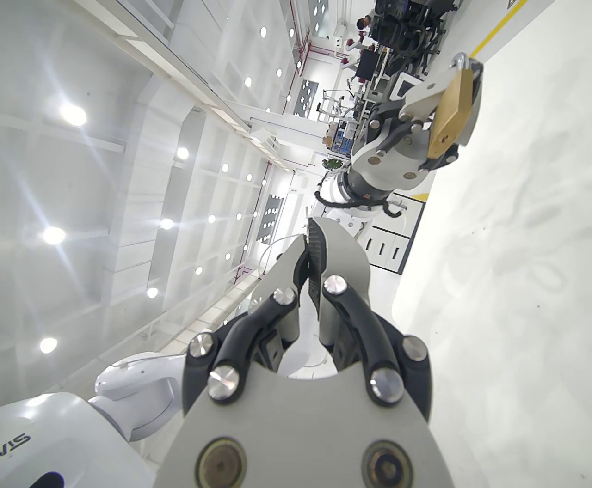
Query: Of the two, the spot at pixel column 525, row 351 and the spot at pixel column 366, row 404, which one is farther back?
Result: My answer is the spot at pixel column 525, row 351.
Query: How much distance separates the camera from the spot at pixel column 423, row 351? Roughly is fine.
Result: I'd say 81mm.
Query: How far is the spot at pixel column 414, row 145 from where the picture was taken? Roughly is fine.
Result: Roughly 208mm.
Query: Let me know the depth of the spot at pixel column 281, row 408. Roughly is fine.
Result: Roughly 65mm from the viewpoint.
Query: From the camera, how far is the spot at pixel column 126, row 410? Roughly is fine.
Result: Roughly 380mm.
